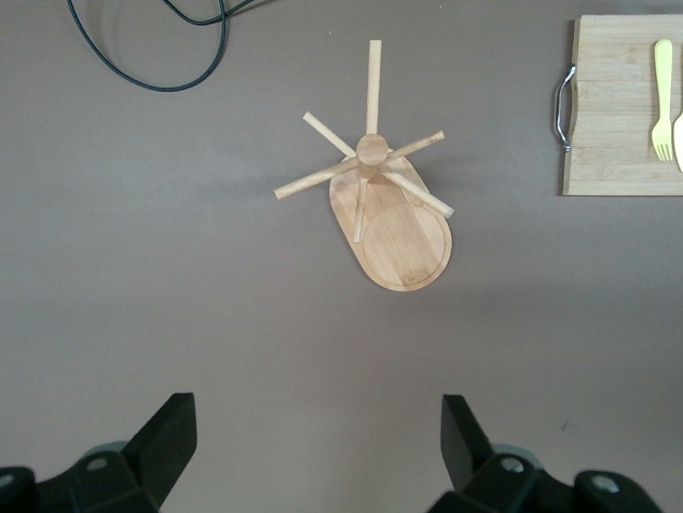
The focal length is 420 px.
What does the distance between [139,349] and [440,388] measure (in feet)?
1.540

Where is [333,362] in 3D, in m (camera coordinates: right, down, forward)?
(-0.012, 0.162, 0.641)

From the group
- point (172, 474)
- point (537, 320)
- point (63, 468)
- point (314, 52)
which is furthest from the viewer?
point (63, 468)

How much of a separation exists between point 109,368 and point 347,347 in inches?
14.72

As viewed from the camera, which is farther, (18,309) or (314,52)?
(18,309)

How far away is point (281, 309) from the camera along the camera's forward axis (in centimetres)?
63.2

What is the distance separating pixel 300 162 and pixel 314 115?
0.070 meters

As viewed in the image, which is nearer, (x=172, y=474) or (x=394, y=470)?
(x=172, y=474)

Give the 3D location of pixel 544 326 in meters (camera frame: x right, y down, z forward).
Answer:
(0.307, 0.106, 0.627)

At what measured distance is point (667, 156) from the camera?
0.575 metres

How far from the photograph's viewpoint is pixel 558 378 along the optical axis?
0.636m

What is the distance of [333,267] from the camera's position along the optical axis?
62.3 centimetres

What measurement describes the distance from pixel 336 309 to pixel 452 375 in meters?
0.207

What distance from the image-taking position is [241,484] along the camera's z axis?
66.9 centimetres

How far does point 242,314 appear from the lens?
0.635 metres

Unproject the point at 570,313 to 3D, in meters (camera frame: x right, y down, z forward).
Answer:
(0.345, 0.086, 0.624)

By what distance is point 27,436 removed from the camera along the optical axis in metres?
0.665

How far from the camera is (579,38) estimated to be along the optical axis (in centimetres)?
56.0

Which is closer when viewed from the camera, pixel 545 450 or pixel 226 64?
pixel 226 64

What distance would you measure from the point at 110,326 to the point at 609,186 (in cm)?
76.4

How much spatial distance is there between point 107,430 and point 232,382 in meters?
0.220

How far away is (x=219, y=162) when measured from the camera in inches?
23.93

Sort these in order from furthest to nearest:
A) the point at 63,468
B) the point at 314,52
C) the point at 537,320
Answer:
the point at 63,468 > the point at 537,320 > the point at 314,52
